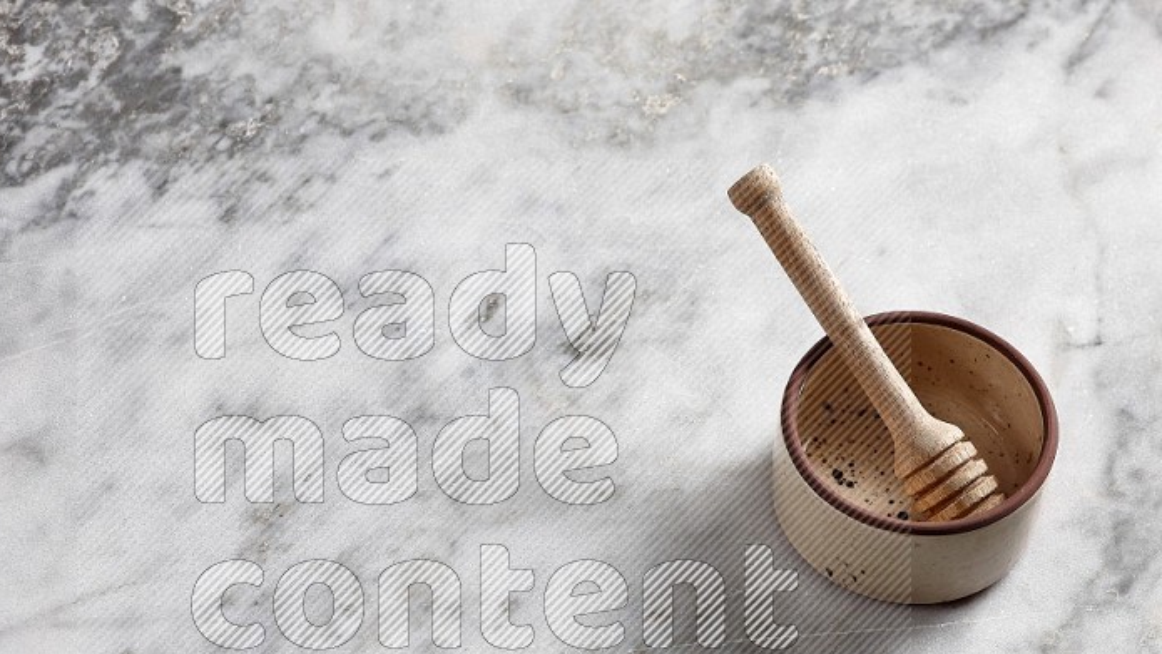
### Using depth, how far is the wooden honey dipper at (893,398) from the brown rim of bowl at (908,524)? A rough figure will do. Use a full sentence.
The wooden honey dipper at (893,398) and the brown rim of bowl at (908,524) are 4 centimetres apart.

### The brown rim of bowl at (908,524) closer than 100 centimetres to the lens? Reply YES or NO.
YES

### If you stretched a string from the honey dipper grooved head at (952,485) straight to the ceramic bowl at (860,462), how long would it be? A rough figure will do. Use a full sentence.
Going straight from the honey dipper grooved head at (952,485) to the ceramic bowl at (860,462) covers 5 centimetres.

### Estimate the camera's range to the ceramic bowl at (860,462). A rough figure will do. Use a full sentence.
The image puts the ceramic bowl at (860,462) at a depth of 85 centimetres.

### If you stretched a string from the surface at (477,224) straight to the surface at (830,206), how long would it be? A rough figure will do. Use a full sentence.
As the crow flies, the surface at (477,224) to the surface at (830,206) is 12 centimetres.

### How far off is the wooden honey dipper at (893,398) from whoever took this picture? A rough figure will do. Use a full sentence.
The distance from the camera to the wooden honey dipper at (893,398) is 80 centimetres.

